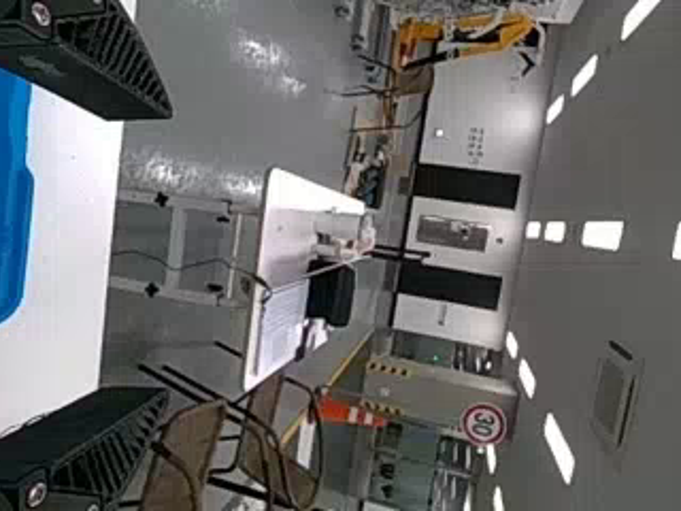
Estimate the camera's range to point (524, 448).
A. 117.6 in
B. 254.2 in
B.
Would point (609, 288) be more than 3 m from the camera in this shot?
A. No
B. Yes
B.
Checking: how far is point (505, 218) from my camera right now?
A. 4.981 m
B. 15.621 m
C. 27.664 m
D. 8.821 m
D.
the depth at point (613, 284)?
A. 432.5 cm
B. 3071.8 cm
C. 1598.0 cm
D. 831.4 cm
A.
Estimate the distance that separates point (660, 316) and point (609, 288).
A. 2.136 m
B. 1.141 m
B.
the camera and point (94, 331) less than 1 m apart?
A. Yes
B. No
A.
